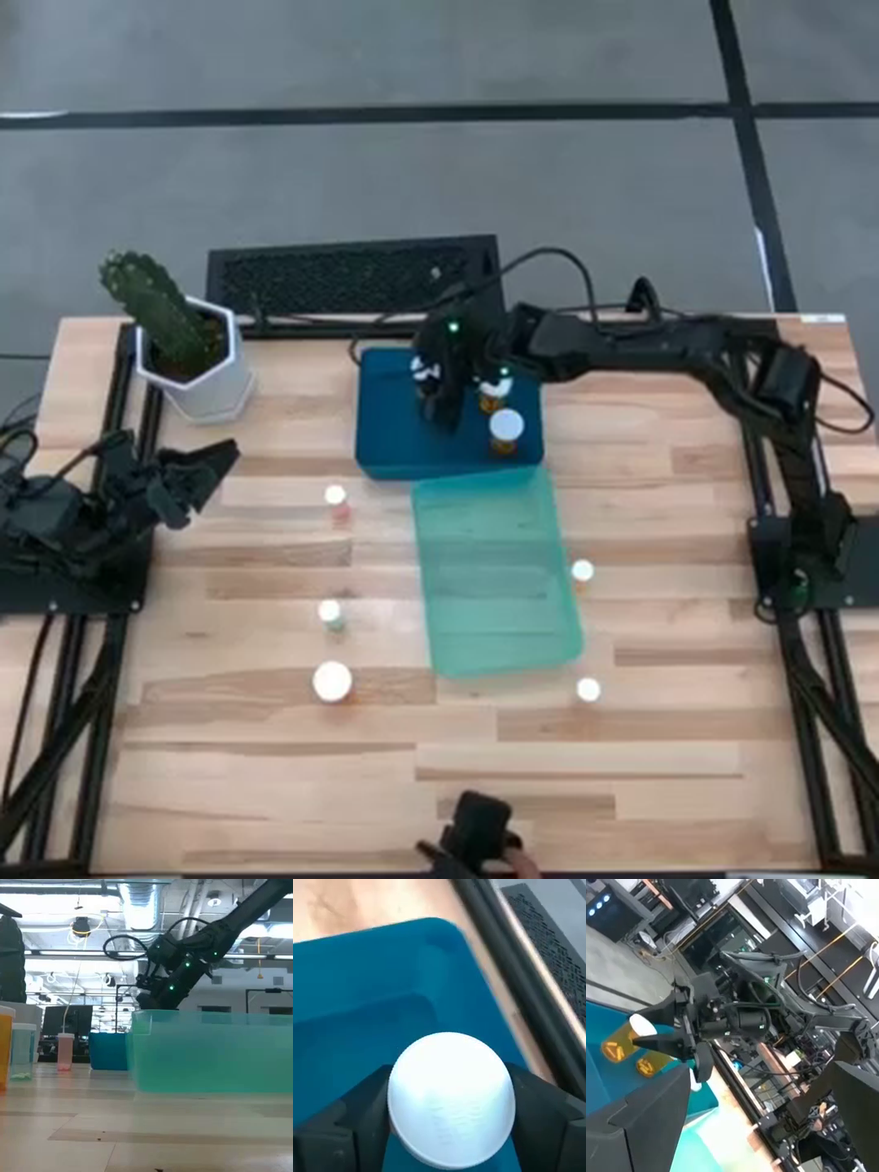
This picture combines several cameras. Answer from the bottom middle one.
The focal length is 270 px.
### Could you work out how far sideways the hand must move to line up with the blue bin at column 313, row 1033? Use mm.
Just about 80 mm to the left.

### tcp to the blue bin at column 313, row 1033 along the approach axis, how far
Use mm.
I'd say 77 mm.

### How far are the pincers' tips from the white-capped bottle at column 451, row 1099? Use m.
0.022 m from the fingertips.

